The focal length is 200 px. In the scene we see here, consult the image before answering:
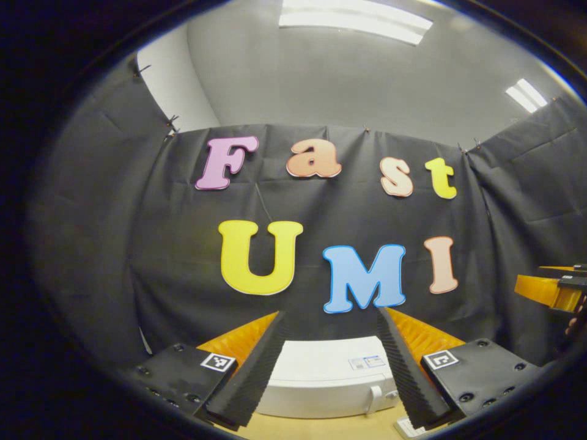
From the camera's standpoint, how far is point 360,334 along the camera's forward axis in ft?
2.12

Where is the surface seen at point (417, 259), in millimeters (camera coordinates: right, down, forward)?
(556, 205, 738)

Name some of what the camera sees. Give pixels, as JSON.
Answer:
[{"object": "white microwave", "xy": [328, 376]}]

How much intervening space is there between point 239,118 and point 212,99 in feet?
1.78

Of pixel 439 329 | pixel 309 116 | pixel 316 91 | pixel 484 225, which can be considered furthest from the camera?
pixel 309 116

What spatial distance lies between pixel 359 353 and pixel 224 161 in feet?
3.62

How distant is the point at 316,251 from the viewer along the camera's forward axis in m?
0.78

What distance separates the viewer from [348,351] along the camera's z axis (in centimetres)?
46.9

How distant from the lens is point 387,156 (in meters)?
0.95

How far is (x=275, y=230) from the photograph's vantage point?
31.91 inches

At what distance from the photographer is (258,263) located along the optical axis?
0.76m

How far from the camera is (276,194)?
880 mm

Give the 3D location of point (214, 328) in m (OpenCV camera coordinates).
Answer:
(-0.349, 0.488, 0.638)

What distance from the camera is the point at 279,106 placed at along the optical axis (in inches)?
81.67

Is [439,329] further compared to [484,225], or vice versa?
[484,225]

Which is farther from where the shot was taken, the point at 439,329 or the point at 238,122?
the point at 238,122

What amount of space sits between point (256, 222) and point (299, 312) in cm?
45.9

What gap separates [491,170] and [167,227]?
1.81m
